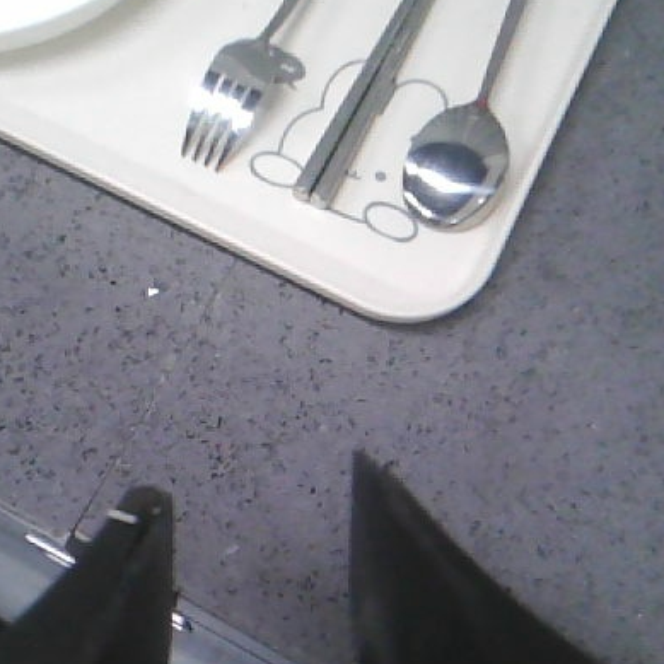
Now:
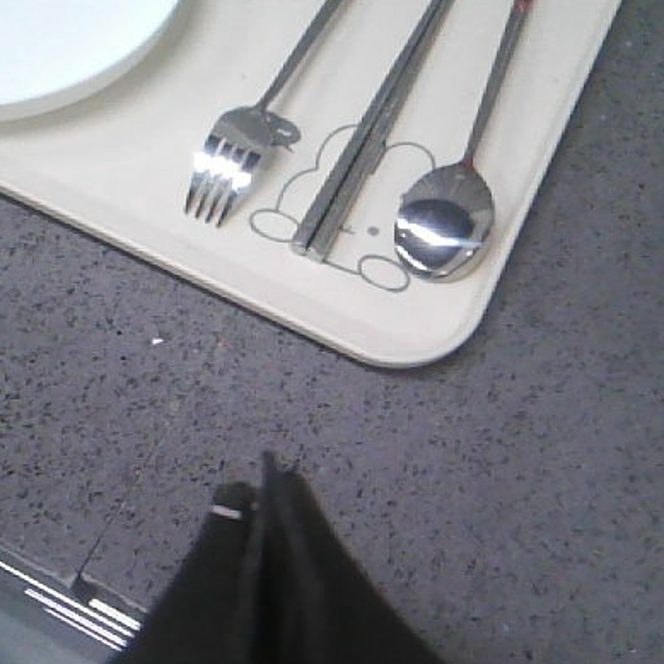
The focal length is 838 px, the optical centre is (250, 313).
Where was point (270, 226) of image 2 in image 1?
[271, 170]
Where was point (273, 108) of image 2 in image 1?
[277, 41]
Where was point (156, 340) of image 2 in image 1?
[151, 291]
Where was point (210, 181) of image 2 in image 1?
[209, 121]
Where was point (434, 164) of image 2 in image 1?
[446, 104]
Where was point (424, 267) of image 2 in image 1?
[433, 215]
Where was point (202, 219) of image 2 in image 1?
[200, 162]
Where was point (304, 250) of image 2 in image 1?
[307, 196]
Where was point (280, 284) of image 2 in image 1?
[282, 232]
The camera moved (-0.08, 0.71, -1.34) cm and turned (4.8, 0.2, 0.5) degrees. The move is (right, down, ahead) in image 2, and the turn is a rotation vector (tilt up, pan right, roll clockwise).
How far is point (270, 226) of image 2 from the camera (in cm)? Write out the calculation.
Match in image 1: (271, 170)
Lens distortion: small
Without the rotation = (271, 170) rotated by (-4.8, -0.2, -0.5) degrees = (267, 241)
Shift in y = 241 - 226 = 15 px
Pixels from centre = 241 - 313 = -72 px
Depth = (focal length * move down - pixels from centre * move ahead) / shift = (838 * 0.71 - (-72) * (-1.34)) / 15 = (594.98 - 96.48) / 15 = 498.5 / 15 = 33.2 cm
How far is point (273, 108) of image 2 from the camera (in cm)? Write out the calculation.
Match in image 1: (277, 41)
Lens distortion: small
Without the rotation = (277, 41) rotated by (-4.8, -0.2, -0.5) degrees = (271, 117)
Shift in y = 117 - 108 = 9 px, too small to triangulate
Depth by eye: about 36.1 cm
